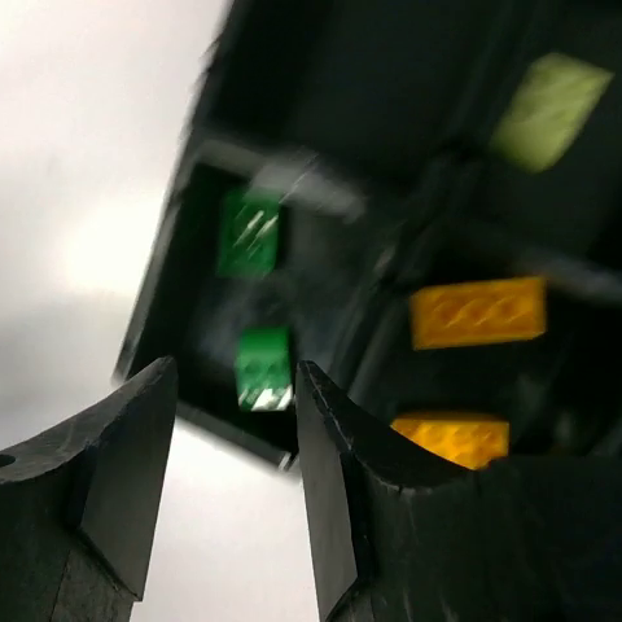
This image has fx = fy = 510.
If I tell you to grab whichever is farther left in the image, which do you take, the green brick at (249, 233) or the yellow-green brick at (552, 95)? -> the green brick
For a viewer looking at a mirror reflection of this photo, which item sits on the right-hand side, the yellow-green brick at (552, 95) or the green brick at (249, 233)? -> the green brick
